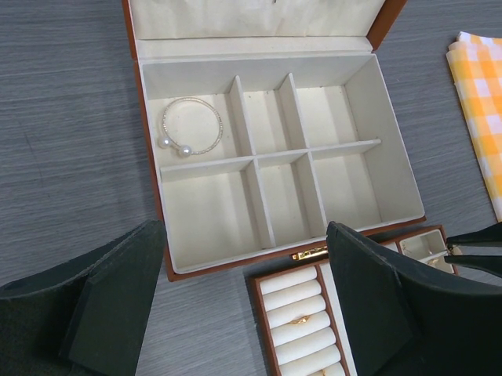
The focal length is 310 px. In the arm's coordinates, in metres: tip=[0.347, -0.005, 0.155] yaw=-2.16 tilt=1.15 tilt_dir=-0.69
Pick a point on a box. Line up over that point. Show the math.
Box: at (212, 212)
Where the gripper would land: (211, 247)
Gap right in the picture ~ 0.000 m
Gap up in the picture ~ 0.032 m
Picture right, in the arm's axes = (cos(yaw), sin(yaw)) = (cos(-2.16), sin(-2.16)) = (-0.556, -0.831)
Picture up, in the arm's axes = (-sin(yaw), cos(yaw)) = (0.831, -0.556)
Move = gap right * picture right + gap up * picture up = 0.000 * (-0.556, -0.831) + 0.032 * (0.831, -0.556) = (0.027, -0.018) m
Target = tip + move = (0.347, -0.005) + (0.027, -0.018) = (0.374, -0.023) m
Distance to move = sqrt(0.027**2 + (-0.018)**2) = 0.032 m
Already lined up (within 0.02 m)? 0.032 >= 0.02, so no
